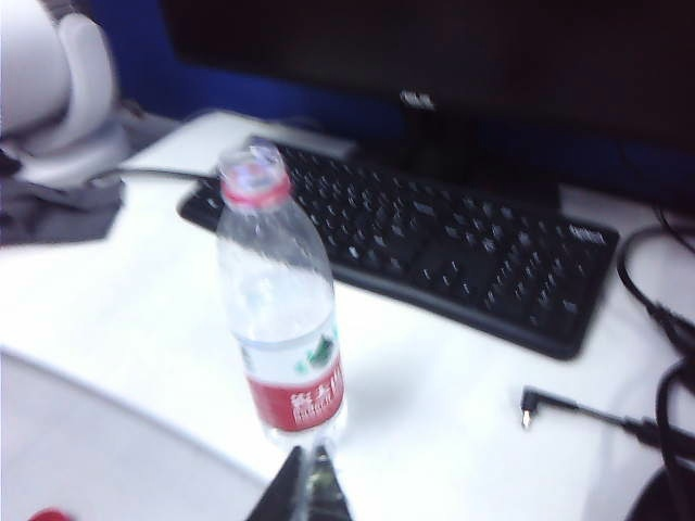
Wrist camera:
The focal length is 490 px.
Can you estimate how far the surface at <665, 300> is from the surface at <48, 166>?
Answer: 75.7 cm
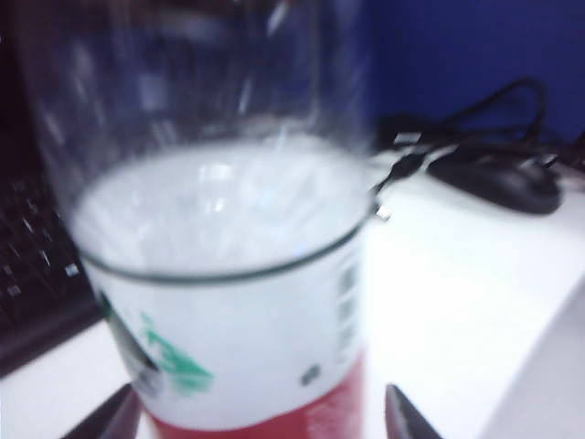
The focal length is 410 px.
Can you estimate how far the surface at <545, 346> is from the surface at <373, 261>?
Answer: 10.6 cm
